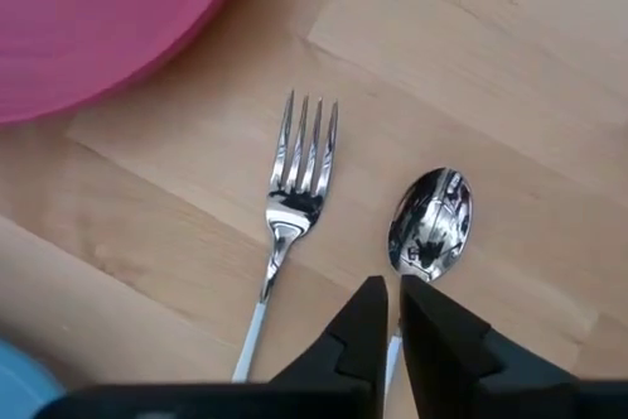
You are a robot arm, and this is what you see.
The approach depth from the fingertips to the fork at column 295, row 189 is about 84 millimetres.
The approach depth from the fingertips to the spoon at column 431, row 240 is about 61 millimetres.
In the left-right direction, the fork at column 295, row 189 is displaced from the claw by 39 millimetres to the left.
